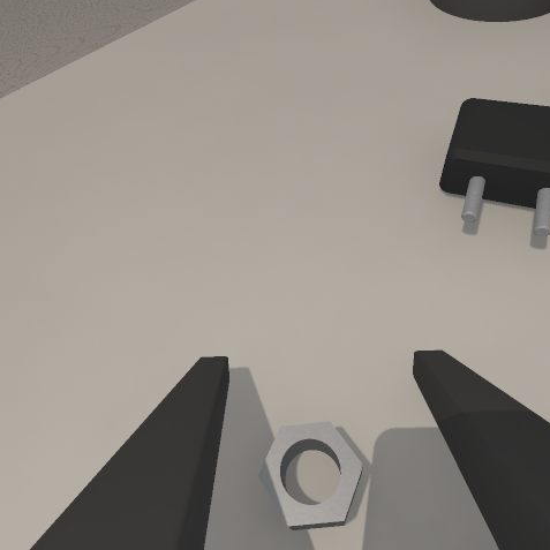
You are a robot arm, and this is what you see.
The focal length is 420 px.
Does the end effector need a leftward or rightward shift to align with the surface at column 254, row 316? left
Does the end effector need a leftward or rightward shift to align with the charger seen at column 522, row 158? right
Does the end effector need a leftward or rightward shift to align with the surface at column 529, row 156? right
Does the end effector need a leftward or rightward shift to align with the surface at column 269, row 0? left
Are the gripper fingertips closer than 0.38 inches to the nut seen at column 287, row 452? no
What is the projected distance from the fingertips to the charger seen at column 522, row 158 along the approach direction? 3.2 centimetres
